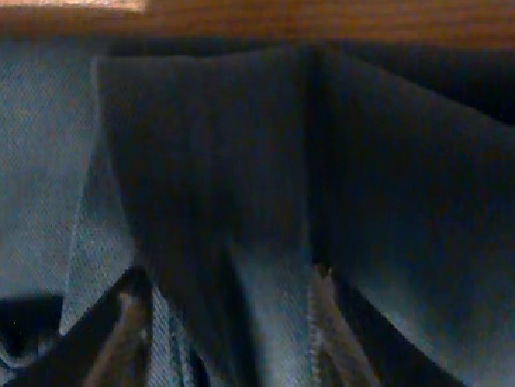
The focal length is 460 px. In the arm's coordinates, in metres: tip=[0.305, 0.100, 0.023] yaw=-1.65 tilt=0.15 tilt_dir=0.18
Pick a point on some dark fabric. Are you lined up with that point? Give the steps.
Dark fabric: pixel (89, 162)
Going straight down, the gripper lands at: (227, 289)
Error right in the image ≈ -0.030 m
Error up in the image ≈ 0.026 m
Image right, in the arm's axes = (cos(yaw), sin(yaw)) = (cos(-1.65), sin(-1.65)) = (-0.079, -0.997)
Image up, in the arm's axes = (-sin(yaw), cos(yaw)) = (0.997, -0.079)
Move = error right × image right + error up × image up = -0.030 × (-0.079, -0.997) + 0.026 × (0.997, -0.079) = (0.028, 0.028) m
Target = tip + move = (0.305, 0.100) + (0.028, 0.028) = (0.333, 0.128) m
Distance to move = √(0.028² + 0.028²) = 0.040 m
Lined up (within 0.02 m)? 0.040 ≥ 0.02, so no
